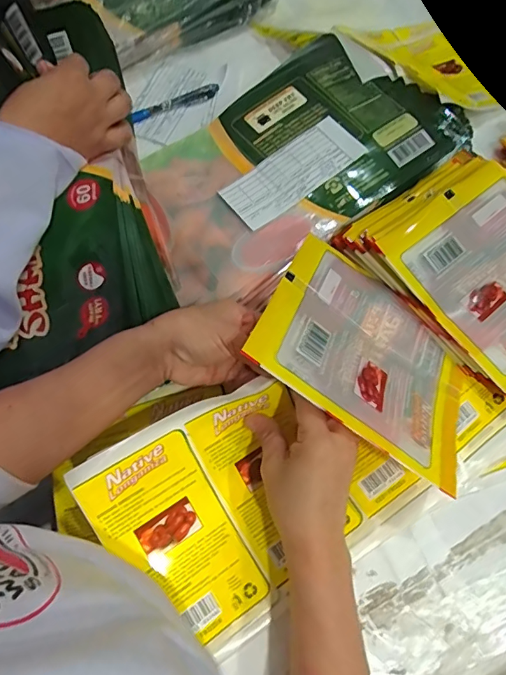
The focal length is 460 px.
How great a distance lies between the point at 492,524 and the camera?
36.3cm

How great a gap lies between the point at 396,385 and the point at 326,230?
0.161 meters

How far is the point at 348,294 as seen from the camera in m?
0.400

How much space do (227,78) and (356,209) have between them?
0.815 feet

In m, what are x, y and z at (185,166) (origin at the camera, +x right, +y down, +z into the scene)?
(-0.067, -0.169, 0.457)

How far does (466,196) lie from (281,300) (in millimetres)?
225

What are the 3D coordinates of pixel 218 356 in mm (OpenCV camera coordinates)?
(-25, 14, 335)

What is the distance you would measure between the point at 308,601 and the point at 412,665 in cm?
10.9

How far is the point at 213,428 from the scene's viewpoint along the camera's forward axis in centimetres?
34.7

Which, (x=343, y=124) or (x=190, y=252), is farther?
(x=343, y=124)

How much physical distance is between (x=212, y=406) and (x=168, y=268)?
149mm

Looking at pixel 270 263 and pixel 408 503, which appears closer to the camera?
pixel 408 503

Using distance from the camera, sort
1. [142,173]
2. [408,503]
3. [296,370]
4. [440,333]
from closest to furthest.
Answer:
[296,370]
[408,503]
[440,333]
[142,173]

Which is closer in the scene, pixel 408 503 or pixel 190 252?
pixel 408 503

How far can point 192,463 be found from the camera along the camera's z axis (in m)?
0.343

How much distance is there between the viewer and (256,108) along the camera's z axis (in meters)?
0.472

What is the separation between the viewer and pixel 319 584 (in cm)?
28.5

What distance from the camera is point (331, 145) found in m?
0.453

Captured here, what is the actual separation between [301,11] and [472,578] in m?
0.664

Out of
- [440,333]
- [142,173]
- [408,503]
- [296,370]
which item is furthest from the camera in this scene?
[142,173]

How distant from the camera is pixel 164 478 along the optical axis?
0.337 meters

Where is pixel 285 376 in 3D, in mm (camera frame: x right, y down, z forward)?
(22, 26, 307)

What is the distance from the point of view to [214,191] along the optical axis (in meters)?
0.446
